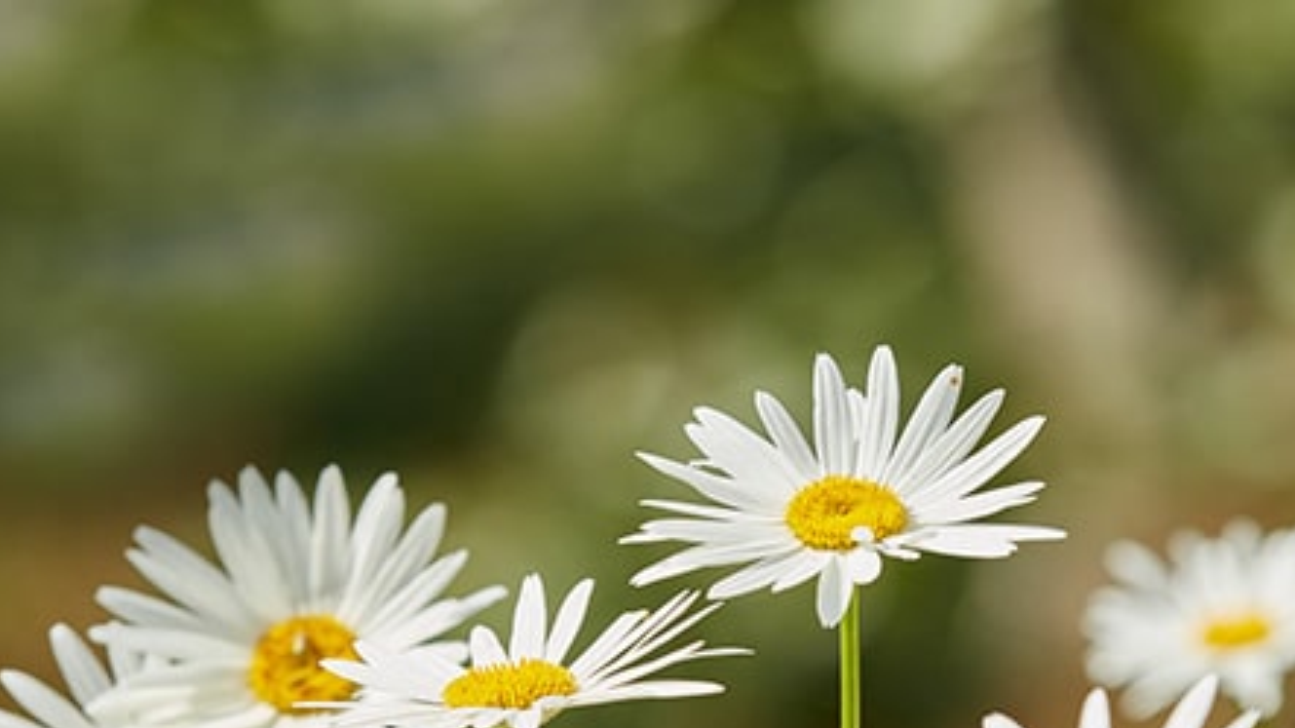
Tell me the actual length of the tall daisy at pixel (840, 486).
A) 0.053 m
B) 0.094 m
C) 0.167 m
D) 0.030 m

A

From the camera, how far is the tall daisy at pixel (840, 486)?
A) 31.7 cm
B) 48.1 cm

B

